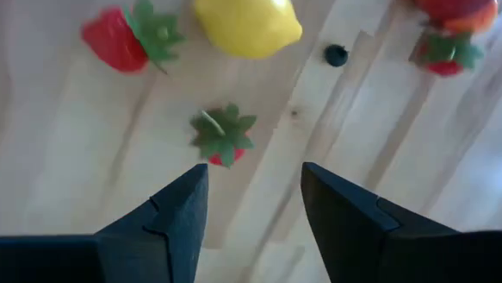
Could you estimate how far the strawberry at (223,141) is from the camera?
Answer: Looking through the camera, the strawberry at (223,141) is about 163 mm away.
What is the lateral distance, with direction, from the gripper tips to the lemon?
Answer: Relative to the jaws, the side-to-side position of the lemon is 7 mm left.
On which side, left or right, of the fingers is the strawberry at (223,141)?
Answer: Horizontally, the strawberry at (223,141) is offset from the gripper to the left.
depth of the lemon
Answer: The depth of the lemon is 133 mm.
